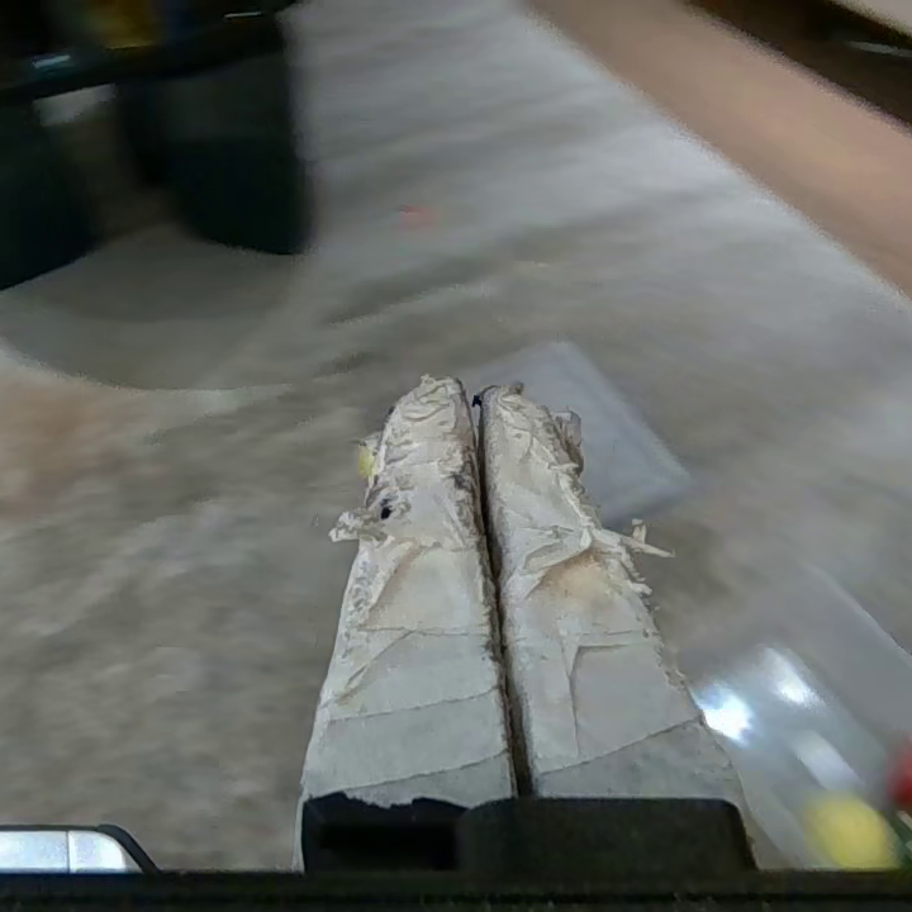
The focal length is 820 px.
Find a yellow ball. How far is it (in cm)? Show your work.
Pixel: (851, 834)
Endpoints: (810, 831), (892, 831)
Apparent size = 892 − 810 = 82 px
True size ≈ 5.9 cm
Distance from the camera = focal length × true size / apparent size = 820 × 5.9 / 82 = 59.0 cm
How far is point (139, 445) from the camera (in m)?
1.021
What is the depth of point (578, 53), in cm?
162.2
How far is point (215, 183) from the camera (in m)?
1.191
